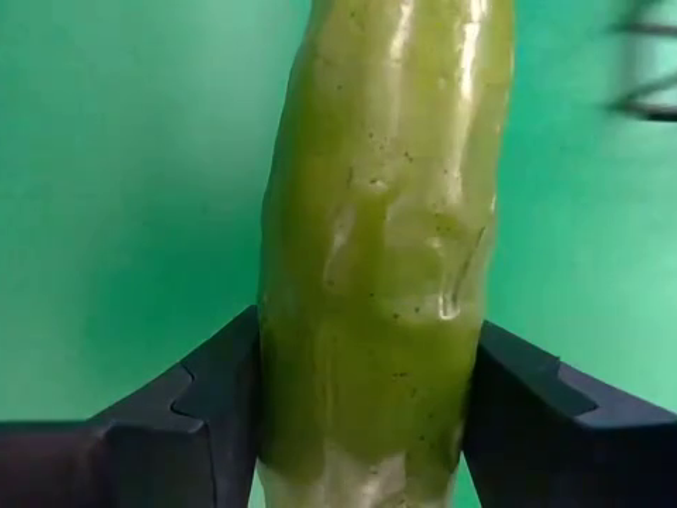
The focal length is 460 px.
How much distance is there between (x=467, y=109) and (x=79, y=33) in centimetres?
11.2

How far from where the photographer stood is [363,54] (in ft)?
0.228

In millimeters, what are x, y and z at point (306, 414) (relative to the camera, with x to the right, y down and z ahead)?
(-5, 27, 77)

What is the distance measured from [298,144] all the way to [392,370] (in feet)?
0.129

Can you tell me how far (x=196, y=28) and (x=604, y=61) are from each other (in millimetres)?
126

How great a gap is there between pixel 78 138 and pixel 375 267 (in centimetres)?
10.2

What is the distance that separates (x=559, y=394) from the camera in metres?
0.066

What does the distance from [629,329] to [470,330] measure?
0.354ft

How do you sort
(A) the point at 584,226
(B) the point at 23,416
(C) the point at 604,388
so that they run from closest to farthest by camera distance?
1. (C) the point at 604,388
2. (B) the point at 23,416
3. (A) the point at 584,226

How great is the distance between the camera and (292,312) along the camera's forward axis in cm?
7.5

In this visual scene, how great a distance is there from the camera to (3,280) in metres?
0.124

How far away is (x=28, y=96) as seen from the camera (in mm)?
122

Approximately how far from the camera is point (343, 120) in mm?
71

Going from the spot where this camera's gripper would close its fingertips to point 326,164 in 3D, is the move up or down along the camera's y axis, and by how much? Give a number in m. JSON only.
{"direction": "up", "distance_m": 0.032}

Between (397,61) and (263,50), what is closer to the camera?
(397,61)

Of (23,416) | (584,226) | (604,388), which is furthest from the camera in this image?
(584,226)

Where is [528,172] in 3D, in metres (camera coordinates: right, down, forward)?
(0.059, -0.025, 0.145)

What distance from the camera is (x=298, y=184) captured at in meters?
0.073

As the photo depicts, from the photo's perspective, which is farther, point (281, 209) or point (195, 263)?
point (195, 263)

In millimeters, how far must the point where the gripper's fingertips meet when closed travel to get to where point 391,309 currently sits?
39

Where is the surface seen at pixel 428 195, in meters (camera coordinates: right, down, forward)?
(0.014, -0.009, 0.071)

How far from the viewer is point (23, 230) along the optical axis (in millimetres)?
124

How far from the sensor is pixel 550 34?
0.471ft

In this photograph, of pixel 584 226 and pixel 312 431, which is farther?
pixel 584 226

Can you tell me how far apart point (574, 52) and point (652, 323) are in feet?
0.305

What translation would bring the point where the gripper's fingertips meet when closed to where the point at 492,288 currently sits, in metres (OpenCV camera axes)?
(0.041, -0.008, 0.036)

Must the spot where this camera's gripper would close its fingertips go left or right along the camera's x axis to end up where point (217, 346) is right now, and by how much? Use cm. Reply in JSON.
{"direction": "left", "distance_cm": 2.8}
